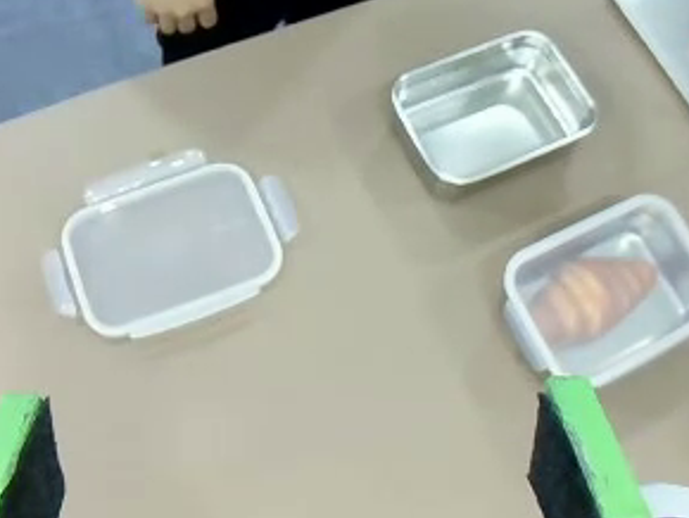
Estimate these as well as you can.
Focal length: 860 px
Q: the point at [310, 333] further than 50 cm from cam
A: Yes.
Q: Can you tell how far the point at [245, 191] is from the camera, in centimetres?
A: 79.6 cm.
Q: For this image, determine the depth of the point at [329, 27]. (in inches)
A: 34.5 in.
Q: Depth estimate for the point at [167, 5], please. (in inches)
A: 30.7 in.
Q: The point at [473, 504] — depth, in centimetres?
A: 71.4 cm.
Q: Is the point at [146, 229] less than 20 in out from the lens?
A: No.
